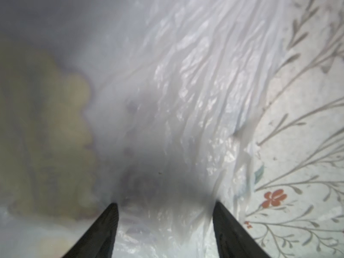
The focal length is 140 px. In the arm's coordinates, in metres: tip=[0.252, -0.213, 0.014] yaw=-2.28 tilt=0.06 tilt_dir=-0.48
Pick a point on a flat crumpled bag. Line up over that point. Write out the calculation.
Flat crumpled bag: pixel (192, 89)
Going straight down, the gripper lands at: (164, 210)
Gap right in the picture: about 0.013 m
Gap up in the picture: about 0.074 m
Picture right, in the arm's axes = (cos(yaw), sin(yaw)) = (cos(-2.28), sin(-2.28)) = (-0.651, -0.759)
Picture up, in the arm's axes = (-sin(yaw), cos(yaw)) = (0.759, -0.651)
Move = gap right * picture right + gap up * picture up = 0.013 * (-0.651, -0.759) + 0.074 * (0.759, -0.651) = (0.048, -0.058) m
Goal = tip + move = (0.252, -0.213) + (0.048, -0.058) = (0.300, -0.271) m
Distance to move = sqrt(0.048^2 + (-0.058)^2) = 0.075 m
Lined up before moving (within 0.02 m)? 0.075 >= 0.02, so no
